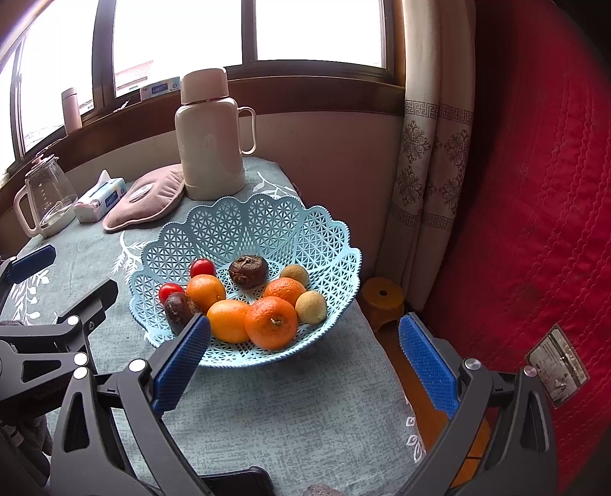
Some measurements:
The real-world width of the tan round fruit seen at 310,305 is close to 2.2 centimetres.
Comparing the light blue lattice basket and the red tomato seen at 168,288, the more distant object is the light blue lattice basket.
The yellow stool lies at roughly 95.5 centimetres from the camera.
